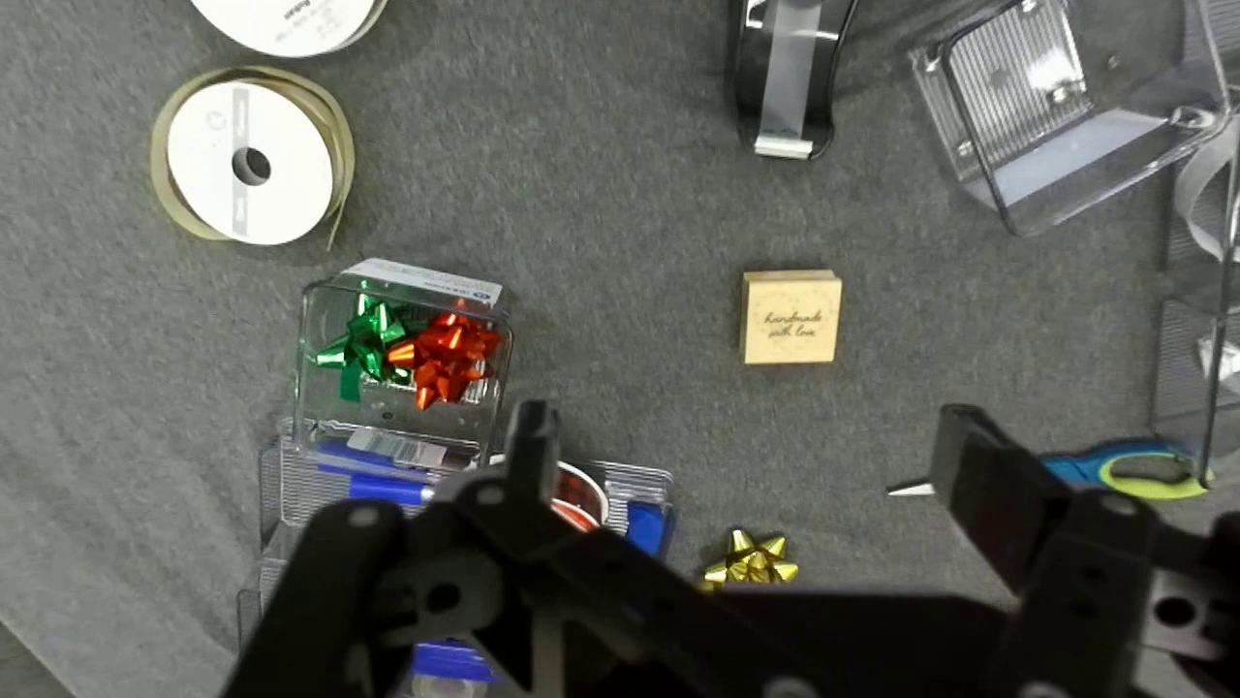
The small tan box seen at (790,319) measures fifty-six millimetres across.
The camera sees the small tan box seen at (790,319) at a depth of four hundred one millimetres.
